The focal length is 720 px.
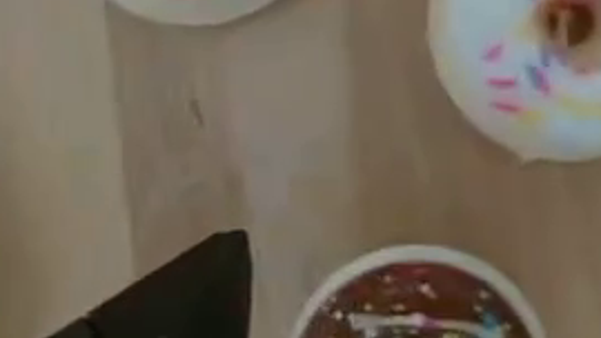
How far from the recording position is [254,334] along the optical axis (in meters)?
0.146

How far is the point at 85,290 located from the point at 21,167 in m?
0.028

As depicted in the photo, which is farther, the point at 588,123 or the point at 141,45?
the point at 141,45

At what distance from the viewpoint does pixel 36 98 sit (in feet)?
0.479

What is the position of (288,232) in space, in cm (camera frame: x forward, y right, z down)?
(14.3, -0.2, 1.2)

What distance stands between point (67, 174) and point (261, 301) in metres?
0.046

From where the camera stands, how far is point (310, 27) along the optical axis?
13.6cm

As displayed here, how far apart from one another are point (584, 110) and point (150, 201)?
3.29 inches

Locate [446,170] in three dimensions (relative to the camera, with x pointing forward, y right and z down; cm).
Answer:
(13.6, 2.8, 0.0)

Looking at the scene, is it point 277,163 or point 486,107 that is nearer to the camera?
point 486,107

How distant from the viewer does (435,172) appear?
5.39 inches

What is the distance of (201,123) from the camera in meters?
0.142

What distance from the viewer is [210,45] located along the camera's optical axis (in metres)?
0.140

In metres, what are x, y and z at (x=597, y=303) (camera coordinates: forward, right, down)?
(0.136, 0.057, 0.026)

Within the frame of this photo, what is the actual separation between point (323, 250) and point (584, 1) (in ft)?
0.219

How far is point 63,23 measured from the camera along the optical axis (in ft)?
0.469

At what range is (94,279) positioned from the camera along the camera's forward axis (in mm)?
150

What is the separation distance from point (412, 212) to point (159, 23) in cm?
6.1

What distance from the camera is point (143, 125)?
0.144 metres

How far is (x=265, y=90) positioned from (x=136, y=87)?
0.025 metres
